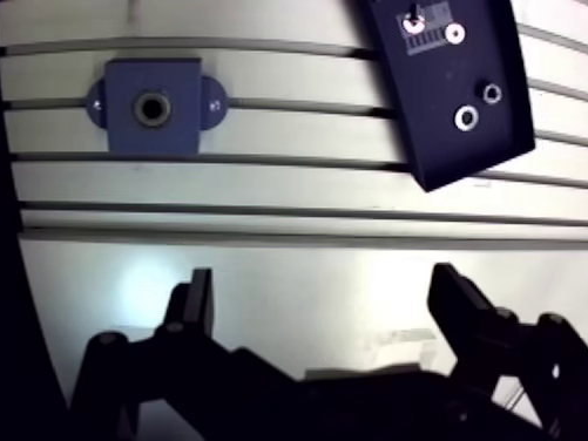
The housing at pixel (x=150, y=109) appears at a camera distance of 332 mm.
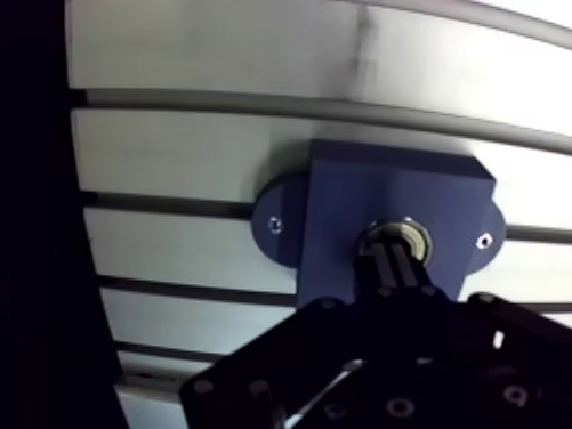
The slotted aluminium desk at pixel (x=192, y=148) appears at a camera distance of 185 mm.
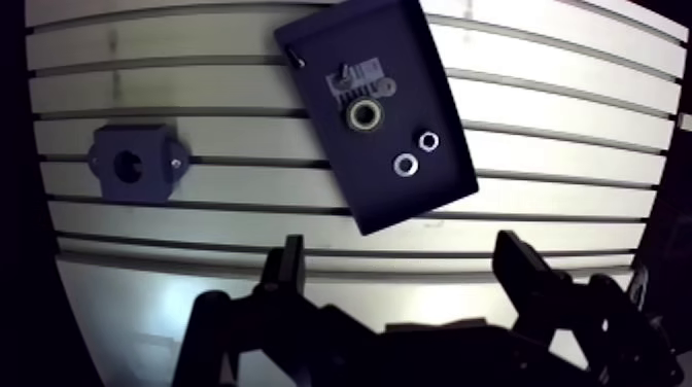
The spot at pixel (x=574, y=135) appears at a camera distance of 384 mm.
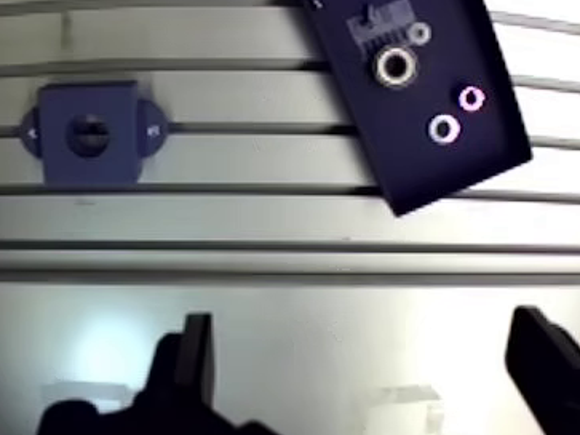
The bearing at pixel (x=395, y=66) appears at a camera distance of 453 mm.
